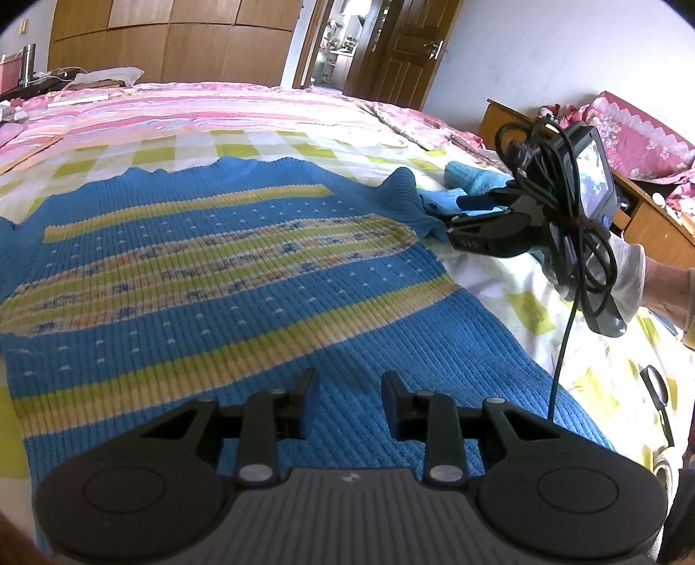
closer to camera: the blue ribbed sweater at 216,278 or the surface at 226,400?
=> The surface at 226,400
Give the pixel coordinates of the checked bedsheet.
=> 521,299
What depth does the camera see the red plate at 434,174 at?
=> Not in the image
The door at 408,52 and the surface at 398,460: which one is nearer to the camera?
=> The surface at 398,460
